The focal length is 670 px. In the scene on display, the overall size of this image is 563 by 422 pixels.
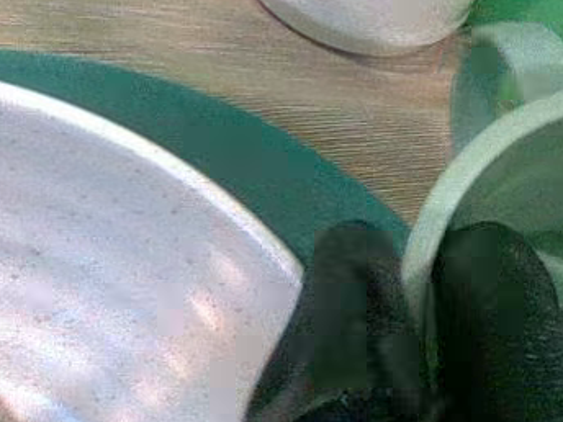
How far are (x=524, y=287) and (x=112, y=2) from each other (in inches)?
6.62

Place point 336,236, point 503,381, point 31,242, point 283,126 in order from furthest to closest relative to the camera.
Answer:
point 283,126, point 31,242, point 336,236, point 503,381

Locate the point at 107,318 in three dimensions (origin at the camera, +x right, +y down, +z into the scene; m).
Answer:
(-0.030, 0.019, 0.123)

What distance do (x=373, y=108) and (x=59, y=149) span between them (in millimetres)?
131

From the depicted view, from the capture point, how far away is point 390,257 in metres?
0.087

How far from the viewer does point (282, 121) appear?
0.679 ft

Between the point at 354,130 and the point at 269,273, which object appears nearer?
the point at 269,273

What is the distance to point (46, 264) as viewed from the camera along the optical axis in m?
0.121

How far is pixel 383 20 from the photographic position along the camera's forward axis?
0.705ft

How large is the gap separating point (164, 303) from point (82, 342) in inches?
0.68

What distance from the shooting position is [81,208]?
117mm

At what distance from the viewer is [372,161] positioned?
21.1 cm

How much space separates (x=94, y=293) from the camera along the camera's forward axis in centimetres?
12.2

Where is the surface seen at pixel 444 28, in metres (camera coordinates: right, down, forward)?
(0.057, -0.064, 0.228)

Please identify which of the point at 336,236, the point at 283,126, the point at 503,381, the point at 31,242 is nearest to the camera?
the point at 503,381

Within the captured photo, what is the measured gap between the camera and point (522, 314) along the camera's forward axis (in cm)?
6.7

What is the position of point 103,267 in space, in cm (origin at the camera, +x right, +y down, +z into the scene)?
(-3.0, 1.0, 12.1)

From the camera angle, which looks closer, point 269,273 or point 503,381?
point 503,381

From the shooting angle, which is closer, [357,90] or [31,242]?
[31,242]

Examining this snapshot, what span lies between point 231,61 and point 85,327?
112 millimetres

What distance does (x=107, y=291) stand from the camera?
0.122 metres
